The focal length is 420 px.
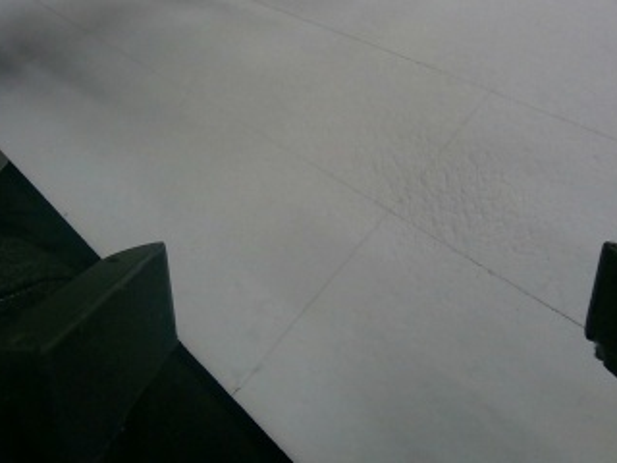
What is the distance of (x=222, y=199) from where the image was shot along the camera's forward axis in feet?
0.76

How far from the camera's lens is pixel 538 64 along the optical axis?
0.22 meters

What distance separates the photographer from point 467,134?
21.3 centimetres

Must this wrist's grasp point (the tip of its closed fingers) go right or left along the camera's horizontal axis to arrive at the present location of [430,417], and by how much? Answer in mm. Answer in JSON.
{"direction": "right", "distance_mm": 29}

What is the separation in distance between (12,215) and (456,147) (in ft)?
0.86

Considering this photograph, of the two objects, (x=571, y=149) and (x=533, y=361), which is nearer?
(x=533, y=361)

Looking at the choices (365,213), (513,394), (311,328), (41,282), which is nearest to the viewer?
(513,394)

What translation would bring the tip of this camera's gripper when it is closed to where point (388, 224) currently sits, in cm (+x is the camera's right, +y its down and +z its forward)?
(2.1, -1.0, 8.9)

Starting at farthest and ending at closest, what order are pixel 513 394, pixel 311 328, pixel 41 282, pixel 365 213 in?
pixel 41 282 → pixel 365 213 → pixel 311 328 → pixel 513 394

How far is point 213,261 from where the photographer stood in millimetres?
215

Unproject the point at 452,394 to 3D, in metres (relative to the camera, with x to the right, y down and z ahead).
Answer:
(0.056, 0.063, 0.158)

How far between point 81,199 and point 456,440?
238mm

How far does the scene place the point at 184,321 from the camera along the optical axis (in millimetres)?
202

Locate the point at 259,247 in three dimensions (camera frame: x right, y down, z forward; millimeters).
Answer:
(-24, 8, 212)

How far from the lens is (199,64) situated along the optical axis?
0.29 m

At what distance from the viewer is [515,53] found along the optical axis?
0.757 ft

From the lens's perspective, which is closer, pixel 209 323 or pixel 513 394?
pixel 513 394

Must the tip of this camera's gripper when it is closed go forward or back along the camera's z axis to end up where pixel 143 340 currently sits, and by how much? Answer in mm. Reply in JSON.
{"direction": "back", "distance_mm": 30}

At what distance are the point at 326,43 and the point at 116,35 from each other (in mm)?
177

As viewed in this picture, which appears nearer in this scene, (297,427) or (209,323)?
(297,427)

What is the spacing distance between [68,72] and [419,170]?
0.917 feet

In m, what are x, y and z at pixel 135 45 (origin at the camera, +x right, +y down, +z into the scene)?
(-0.130, -0.141, 0.326)

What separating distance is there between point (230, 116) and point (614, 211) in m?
0.21

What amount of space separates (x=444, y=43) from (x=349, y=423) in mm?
218

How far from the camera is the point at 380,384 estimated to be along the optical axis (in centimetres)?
16.7

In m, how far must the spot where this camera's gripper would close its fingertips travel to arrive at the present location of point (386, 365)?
0.08

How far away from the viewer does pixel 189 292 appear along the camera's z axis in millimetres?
210
